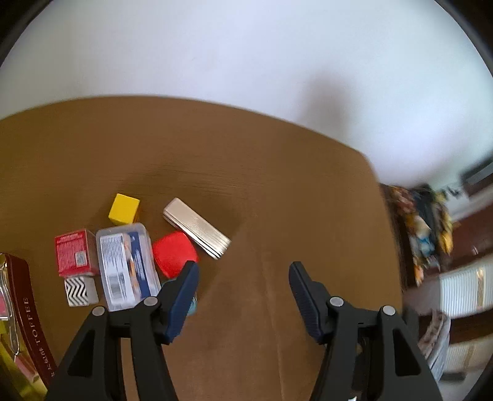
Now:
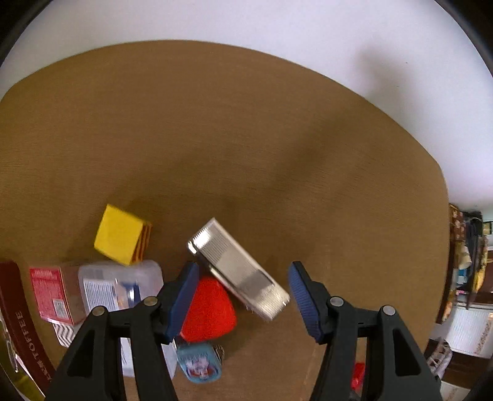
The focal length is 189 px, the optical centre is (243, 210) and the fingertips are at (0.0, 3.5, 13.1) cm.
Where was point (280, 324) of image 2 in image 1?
[230, 263]
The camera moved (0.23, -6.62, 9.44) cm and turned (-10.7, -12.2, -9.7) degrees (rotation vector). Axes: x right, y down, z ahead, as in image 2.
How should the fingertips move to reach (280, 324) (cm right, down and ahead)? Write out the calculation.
In image 1: (230, 263)
Lens distortion: too large to triangulate
Depth by eye ~ 15.4 cm
Right of the camera ~ 3.5 cm
Down from the camera ~ 10.8 cm
From the fingertips = (right, down, depth) - fingertips = (3.5, 10.8, 15.4) - (0.0, 3.5, 13.1) = (3.5, 7.3, 2.3) cm
Would closing now pinch that exact spot? no
